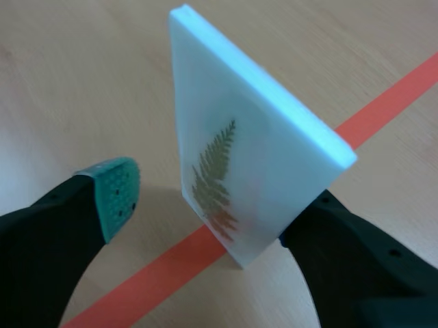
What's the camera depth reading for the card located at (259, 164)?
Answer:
About 8 centimeters.
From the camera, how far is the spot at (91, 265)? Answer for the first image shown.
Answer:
About 15 centimeters.
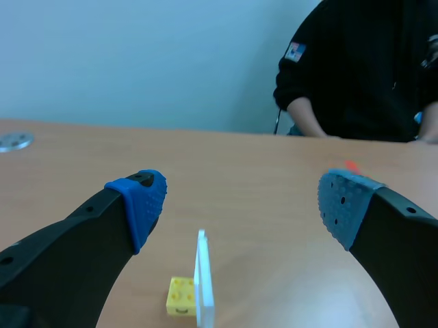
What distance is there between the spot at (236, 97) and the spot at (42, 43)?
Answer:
About 59 centimeters.
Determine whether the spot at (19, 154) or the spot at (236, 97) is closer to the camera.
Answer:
The spot at (19, 154).
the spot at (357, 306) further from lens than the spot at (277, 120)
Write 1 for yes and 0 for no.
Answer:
0
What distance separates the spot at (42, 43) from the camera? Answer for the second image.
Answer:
About 72 centimeters.
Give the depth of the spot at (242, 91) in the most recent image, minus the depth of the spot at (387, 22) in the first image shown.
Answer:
66 centimeters.
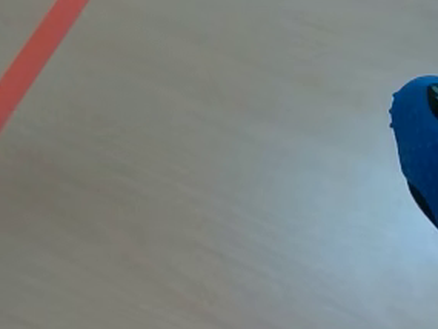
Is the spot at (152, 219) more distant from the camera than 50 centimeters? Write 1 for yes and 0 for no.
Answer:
0
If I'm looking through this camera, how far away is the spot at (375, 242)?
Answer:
About 32 centimeters.
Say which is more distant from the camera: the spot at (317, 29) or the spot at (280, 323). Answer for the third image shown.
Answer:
The spot at (317, 29).
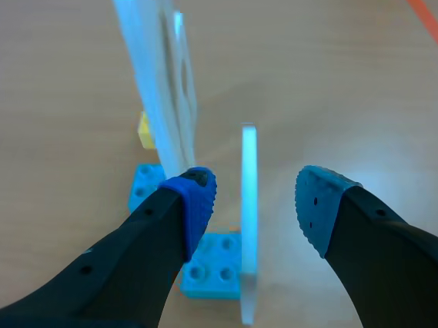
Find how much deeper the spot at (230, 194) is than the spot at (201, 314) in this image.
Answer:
About 4 centimeters.
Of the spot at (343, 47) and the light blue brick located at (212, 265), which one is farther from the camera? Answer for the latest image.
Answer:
The spot at (343, 47).
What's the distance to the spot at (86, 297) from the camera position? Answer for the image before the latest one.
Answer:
About 31 centimeters.
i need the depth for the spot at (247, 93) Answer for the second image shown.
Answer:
About 94 centimeters.
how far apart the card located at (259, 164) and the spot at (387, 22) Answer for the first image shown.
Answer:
About 29 centimeters.
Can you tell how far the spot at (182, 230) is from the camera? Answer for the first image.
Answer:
About 16 centimeters.
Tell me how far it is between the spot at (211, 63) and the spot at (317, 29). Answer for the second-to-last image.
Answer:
About 7 centimeters.
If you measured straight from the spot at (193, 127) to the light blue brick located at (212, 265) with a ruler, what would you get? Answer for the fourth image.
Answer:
About 11 centimeters.
